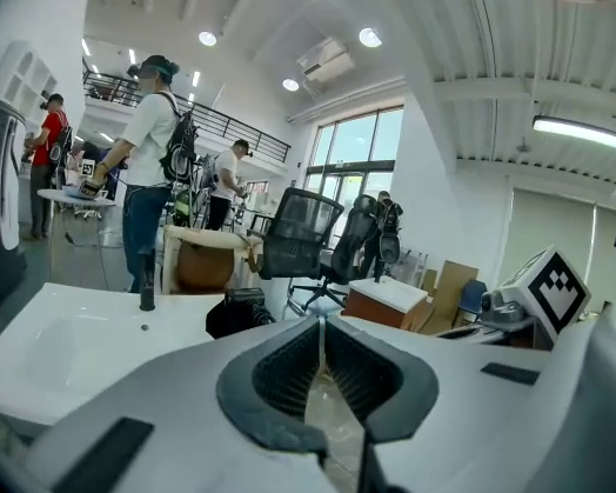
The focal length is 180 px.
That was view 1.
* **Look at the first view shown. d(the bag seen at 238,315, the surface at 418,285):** 11.2 feet
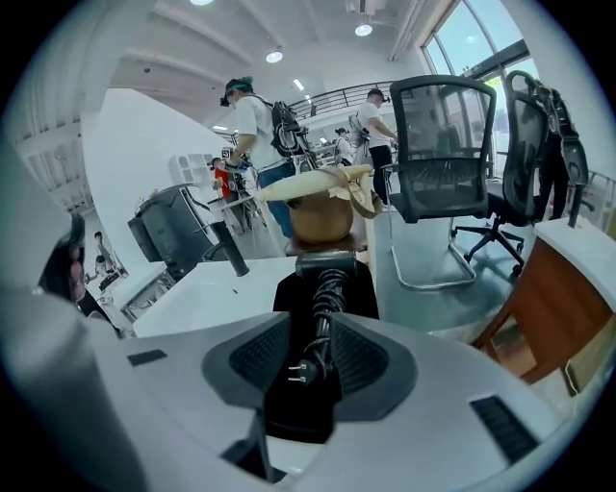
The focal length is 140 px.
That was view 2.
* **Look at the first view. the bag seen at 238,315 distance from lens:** 1.6 feet
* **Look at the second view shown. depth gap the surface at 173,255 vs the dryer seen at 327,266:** 2.9 feet
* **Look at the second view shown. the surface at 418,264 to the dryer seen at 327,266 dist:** 3.1 feet
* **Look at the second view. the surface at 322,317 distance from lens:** 0.6 feet
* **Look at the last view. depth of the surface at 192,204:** 4.3 feet
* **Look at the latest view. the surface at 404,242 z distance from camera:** 3.6 feet
